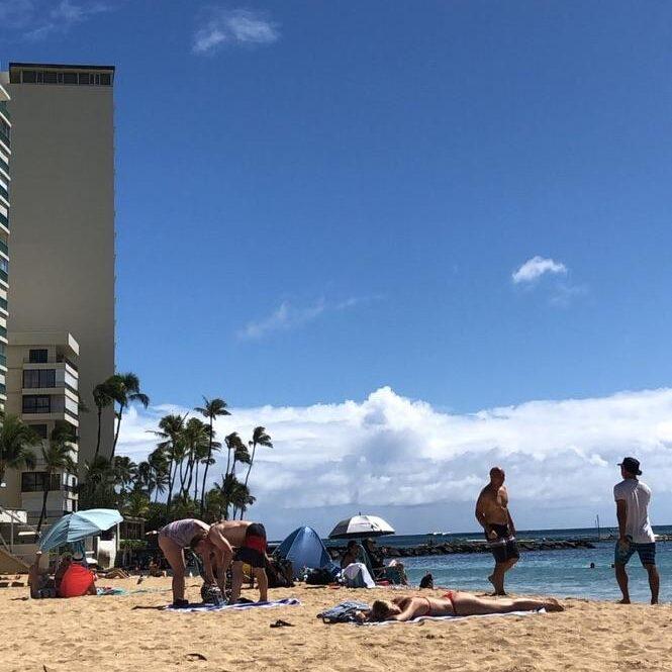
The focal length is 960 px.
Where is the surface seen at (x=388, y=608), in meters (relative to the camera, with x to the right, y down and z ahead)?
(0.51, 2.66, 9.30)

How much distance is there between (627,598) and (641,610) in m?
1.32

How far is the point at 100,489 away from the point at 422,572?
24.9 meters

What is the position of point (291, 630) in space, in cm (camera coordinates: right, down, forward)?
(-43, 283, 918)

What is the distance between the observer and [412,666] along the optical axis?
702cm

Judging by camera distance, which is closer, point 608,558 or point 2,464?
point 2,464

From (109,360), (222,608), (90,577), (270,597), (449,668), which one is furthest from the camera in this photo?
(109,360)

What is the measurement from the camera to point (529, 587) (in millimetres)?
31406

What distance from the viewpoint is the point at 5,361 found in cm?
5894

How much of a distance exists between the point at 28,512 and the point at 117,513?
4606 cm

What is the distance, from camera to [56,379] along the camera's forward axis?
65188 millimetres

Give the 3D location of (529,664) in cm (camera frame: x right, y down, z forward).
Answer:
(137, 234, 679)

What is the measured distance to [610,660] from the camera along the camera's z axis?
22.6ft

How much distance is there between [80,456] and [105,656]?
231ft

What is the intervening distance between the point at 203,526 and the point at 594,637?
5783 millimetres

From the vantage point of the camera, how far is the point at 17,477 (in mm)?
62750

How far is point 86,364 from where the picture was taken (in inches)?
3012

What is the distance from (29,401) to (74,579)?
50.9m

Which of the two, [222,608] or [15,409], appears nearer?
[222,608]

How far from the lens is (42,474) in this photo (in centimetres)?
6281

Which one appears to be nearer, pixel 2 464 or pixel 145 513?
pixel 2 464

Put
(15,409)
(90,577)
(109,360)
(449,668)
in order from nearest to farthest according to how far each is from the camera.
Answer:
(449,668)
(90,577)
(15,409)
(109,360)

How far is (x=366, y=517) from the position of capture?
2597cm
